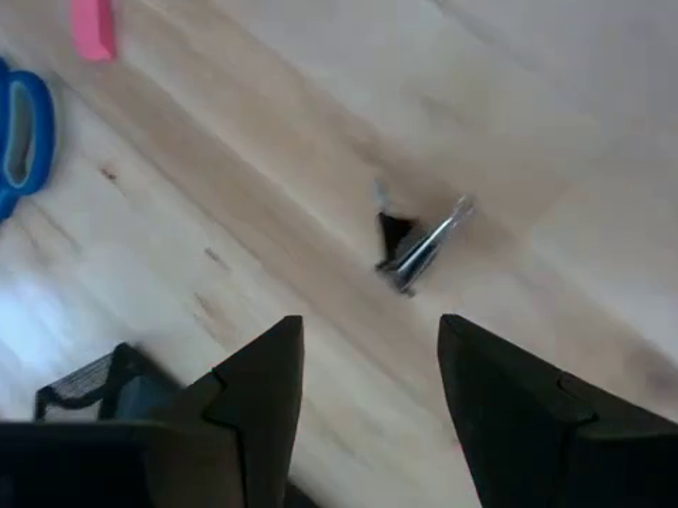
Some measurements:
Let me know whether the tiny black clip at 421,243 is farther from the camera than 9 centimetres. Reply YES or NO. YES
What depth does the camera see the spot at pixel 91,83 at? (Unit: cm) roughly 22.3 centimetres
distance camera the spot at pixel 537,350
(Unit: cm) roughly 16.0 centimetres
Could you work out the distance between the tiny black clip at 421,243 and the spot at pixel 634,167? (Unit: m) roughly 0.065 metres
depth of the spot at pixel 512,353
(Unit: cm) roughly 8.3 centimetres
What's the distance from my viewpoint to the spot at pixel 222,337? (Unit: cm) roughly 22.5 centimetres
